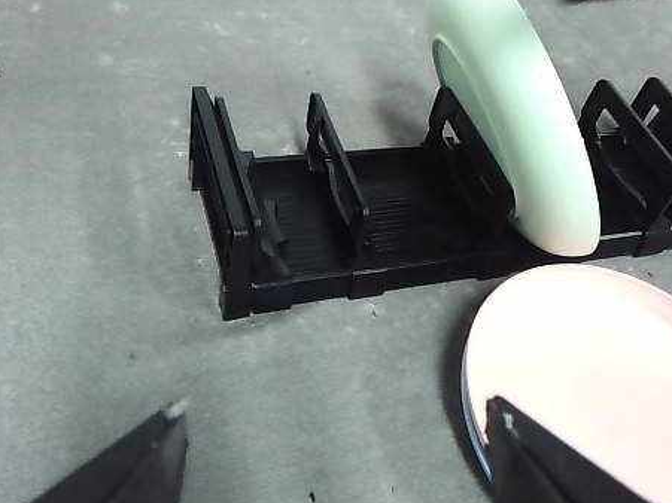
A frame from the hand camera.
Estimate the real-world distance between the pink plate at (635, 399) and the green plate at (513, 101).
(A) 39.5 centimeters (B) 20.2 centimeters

(B) 20.2 centimeters

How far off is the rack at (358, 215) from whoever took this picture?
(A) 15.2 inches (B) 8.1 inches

(A) 15.2 inches

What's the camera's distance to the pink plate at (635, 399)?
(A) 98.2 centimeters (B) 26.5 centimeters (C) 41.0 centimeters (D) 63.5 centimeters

(C) 41.0 centimeters

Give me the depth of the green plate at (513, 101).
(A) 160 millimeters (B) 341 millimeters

(B) 341 millimeters

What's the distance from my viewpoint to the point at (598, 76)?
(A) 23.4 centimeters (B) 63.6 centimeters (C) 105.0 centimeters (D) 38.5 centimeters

(B) 63.6 centimeters

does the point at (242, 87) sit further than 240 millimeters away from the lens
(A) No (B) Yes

(B) Yes

